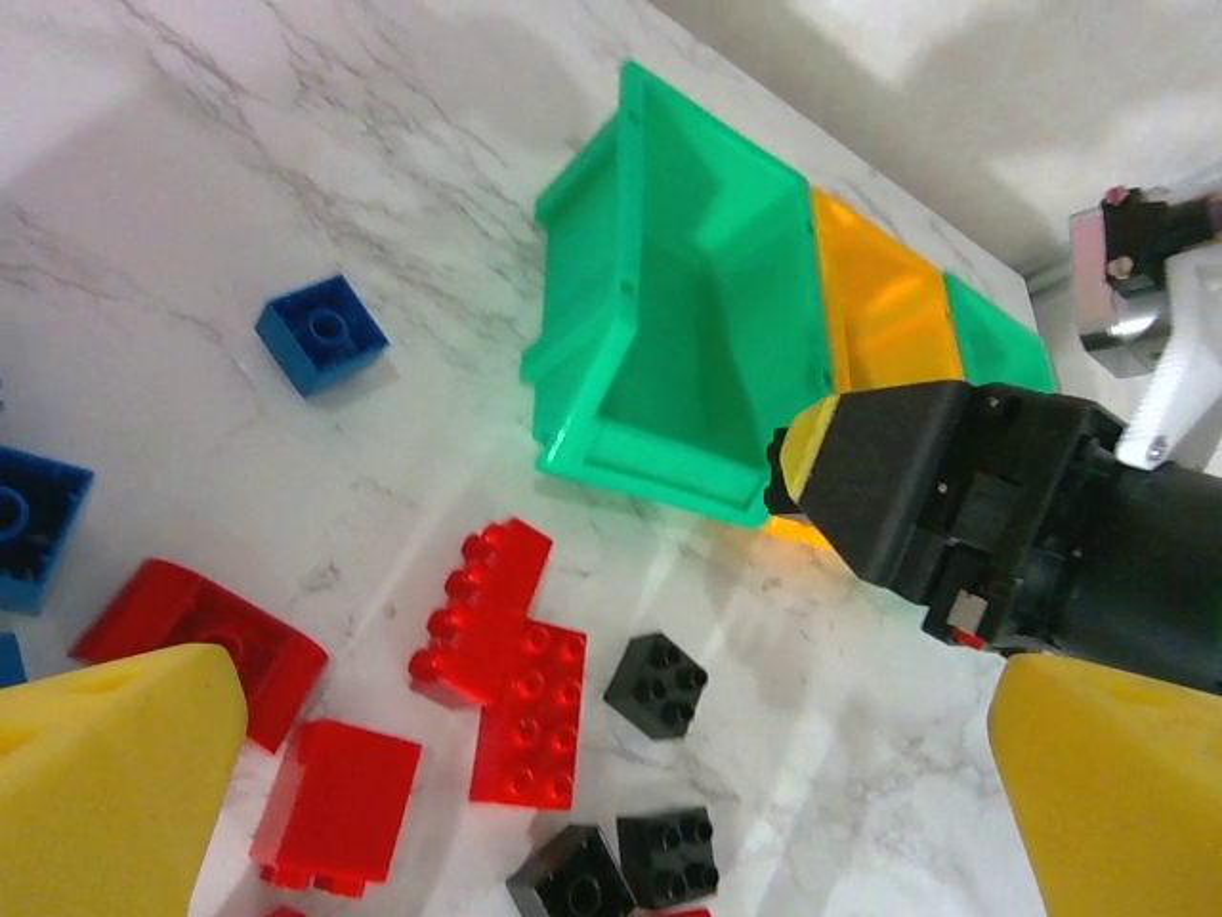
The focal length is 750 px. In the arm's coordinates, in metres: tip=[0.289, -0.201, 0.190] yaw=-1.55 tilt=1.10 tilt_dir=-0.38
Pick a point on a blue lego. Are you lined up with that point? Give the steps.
Blue lego: pixel (321, 333)
Where the gripper would land, going straight down: (270, 748)
Error right in the picture ≈ -0.010 m (as if seen from straight overhead; perspective puts the point's pixel right of the landing spot)
Error up in the picture ≈ 0.139 m
Picture right, in the arm's axes = (cos(yaw), sin(yaw)) = (cos(-1.55), sin(-1.55)) = (0.021, -1.000)
Picture up, in the arm's axes = (-sin(yaw), cos(yaw)) = (1.000, 0.021)
Move = error right × picture right + error up × picture up = -0.010 × (0.021, -1.000) + 0.139 × (1.000, 0.021) = (0.139, 0.013) m
New position = tip + move = (0.289, -0.201) + (0.139, 0.013) = (0.428, -0.188) m
Length of the move = √(0.139² + 0.013²) = 0.140 m
Lined up (within 0.02 m)? 0.140 ≥ 0.02, so no
